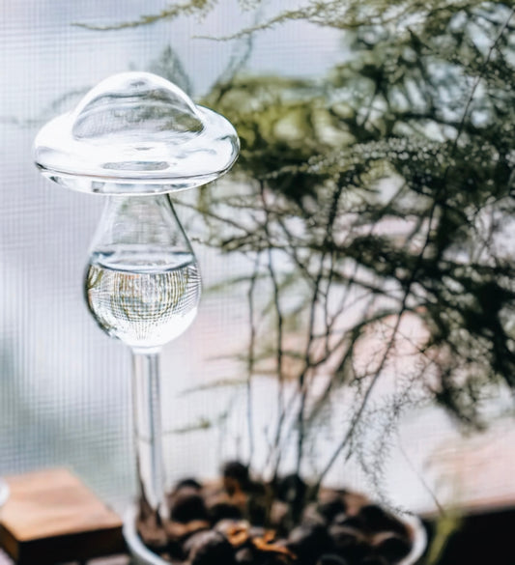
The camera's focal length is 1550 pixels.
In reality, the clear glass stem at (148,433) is 1.1 centimeters wide.
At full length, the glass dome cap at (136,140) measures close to 7.6 centimeters.
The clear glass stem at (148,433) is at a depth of 65.5 centimeters.
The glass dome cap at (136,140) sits 57.7 centimeters from the camera.
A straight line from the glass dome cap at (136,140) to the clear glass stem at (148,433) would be 14.0 centimeters long.
